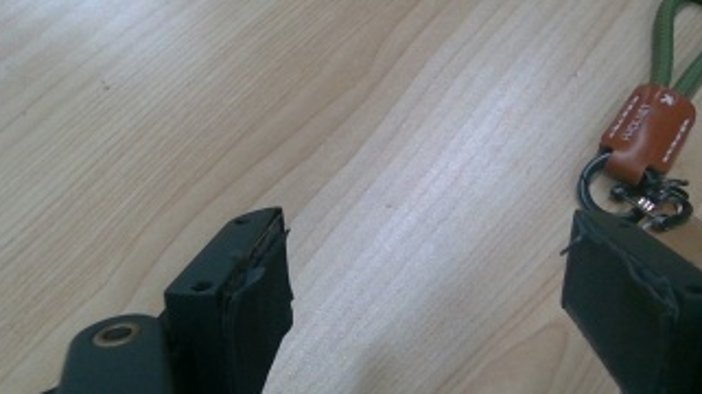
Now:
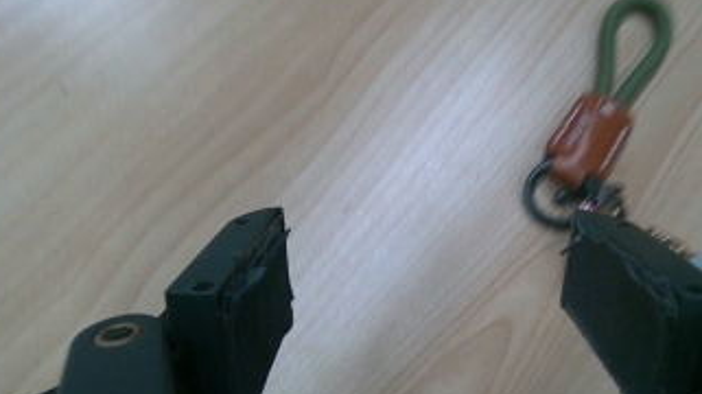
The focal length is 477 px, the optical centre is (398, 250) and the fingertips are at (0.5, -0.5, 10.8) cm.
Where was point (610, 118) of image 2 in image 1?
[671, 109]
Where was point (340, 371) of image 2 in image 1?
[384, 373]
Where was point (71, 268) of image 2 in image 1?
[108, 262]
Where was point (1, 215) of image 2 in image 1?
[40, 209]
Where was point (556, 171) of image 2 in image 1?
[613, 165]
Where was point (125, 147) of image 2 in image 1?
[165, 142]
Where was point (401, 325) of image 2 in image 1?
[449, 325]
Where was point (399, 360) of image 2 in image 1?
[447, 362]
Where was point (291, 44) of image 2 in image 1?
[333, 39]
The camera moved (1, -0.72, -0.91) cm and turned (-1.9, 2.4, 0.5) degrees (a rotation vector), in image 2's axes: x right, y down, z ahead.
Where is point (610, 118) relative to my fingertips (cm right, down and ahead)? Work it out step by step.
In image 1: (671, 109)
Lens distortion: small
Without the rotation = (671, 109) rotated by (1.9, -2.4, -0.5) degrees = (646, 93)
Shift in x = 646 - 610 = 36 px
Pixels from centre = 646 - 398 = 248 px
Depth = (focal length × move right - pixels from centre × move ahead) / shift = (477 × 1 - 248 × (-0.91)) / 36 = (477 - (-225.68)) / 36 = 702.68 / 36 = 19.5 cm
Right of the camera = (x - centre x) × depth / focal length = (610 - 398) × 19.5 / 477 = 8.7 cm
Down from the camera = (y - centre y) × depth / focal length = (118 - 250) × 19.5 / 477 = -5.4 cm
From the fingertips = (right, down, depth) - fingertips = (8.7, -5.4, 19.5) - (0.5, -0.5, 10.8) = (8.2, -4.9, 8.7) cm
Is that point where the fingertips would close? no
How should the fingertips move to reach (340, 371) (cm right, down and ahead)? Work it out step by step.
In image 1: (384, 373)
Lens distortion: small
Without the rotation = (384, 373) rotated by (1.9, -2.4, -0.5) degrees = (365, 357)
Shift in x = 365 - 340 = 25 px
Pixels from centre = 365 - 398 = -33 px
Depth = (focal length × move right - pixels from centre × move ahead) / shift = (477 × 1 - (-33) × (-0.91)) / 25 = (477 - 30.03) / 25 = 446.97 / 25 = 17.9 cm
Right of the camera = (x - centre x) × depth / focal length = (340 - 398) × 17.9 / 477 = -2.2 cm
Down from the camera = (y - centre y) × depth / focal length = (371 - 250) × 17.9 / 477 = 4.5 cm
From the fingertips = (right, down, depth) - fingertips = (-2.2, 4.5, 17.9) - (0.5, -0.5, 10.8) = (-2.7, 5.0, 7.1) cm
Is that point where the fingertips would close? no
